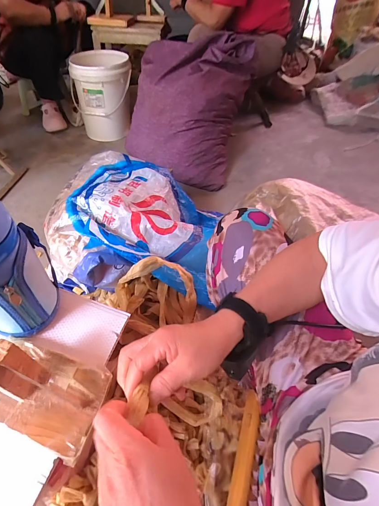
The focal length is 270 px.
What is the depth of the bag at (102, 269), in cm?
69.3
